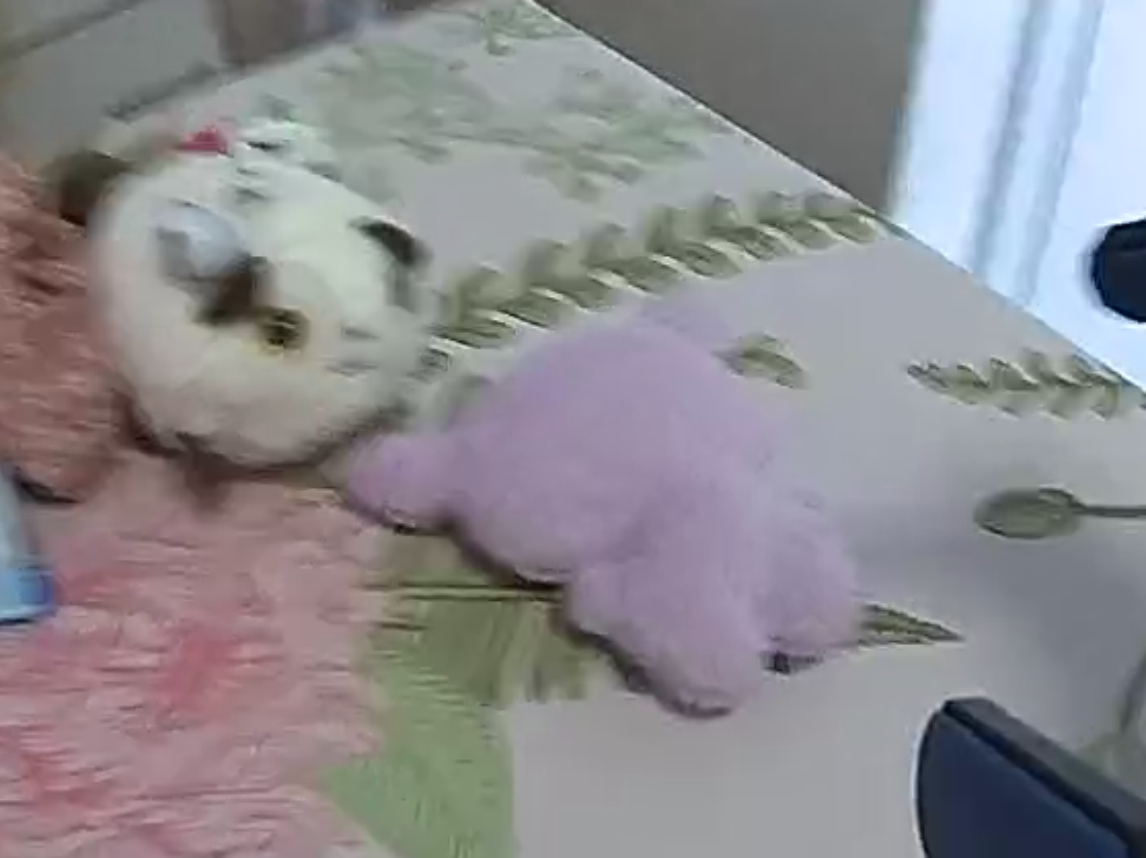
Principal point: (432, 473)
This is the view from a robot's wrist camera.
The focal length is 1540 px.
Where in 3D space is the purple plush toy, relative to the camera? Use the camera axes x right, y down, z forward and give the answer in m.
(0.041, 0.026, 0.339)
